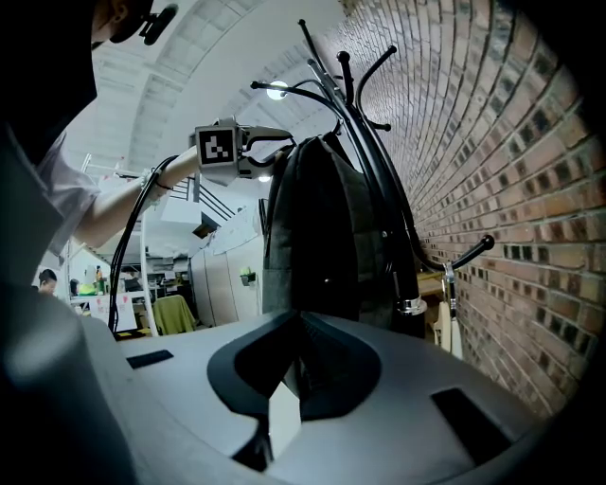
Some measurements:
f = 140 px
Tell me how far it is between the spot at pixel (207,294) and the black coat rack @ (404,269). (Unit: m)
2.512 m.
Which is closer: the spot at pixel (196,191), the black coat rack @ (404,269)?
The black coat rack @ (404,269).
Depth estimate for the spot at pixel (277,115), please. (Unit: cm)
311.4 cm.
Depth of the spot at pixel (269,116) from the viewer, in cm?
308.8 cm.
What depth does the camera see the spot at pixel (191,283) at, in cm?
235.4 cm.
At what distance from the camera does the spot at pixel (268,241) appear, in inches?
6.8 in.
